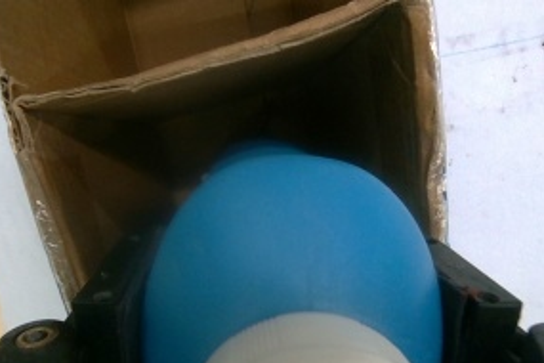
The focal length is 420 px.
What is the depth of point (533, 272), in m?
0.27
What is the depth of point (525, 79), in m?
0.25
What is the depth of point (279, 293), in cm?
6.8
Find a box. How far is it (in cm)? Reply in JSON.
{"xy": [144, 81], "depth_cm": 9.6}
